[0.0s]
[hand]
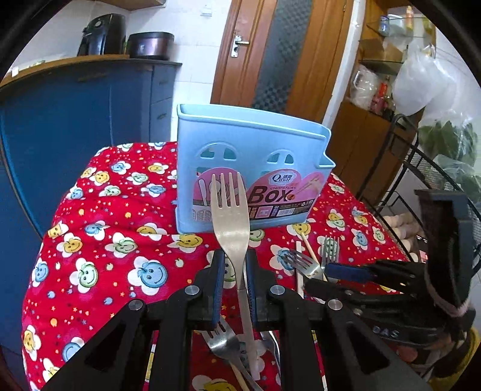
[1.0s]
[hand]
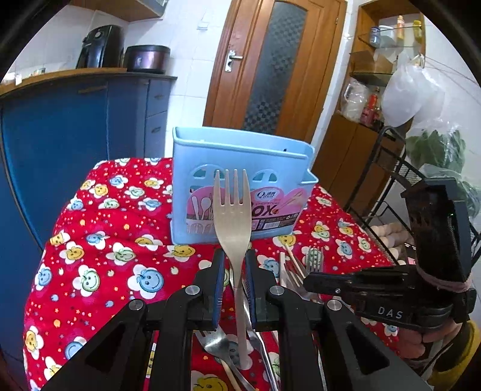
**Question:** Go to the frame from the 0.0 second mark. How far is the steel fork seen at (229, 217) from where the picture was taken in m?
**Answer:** 0.130 m

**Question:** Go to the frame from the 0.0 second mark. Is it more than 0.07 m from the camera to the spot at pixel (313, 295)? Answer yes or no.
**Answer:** yes

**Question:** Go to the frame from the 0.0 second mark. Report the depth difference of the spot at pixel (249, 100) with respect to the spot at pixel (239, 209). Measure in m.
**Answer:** 1.058 m

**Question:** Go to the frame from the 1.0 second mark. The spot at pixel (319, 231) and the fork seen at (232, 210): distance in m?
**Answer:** 0.241 m

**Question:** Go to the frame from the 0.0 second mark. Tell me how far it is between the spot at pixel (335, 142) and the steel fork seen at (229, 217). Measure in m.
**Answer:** 1.258 m

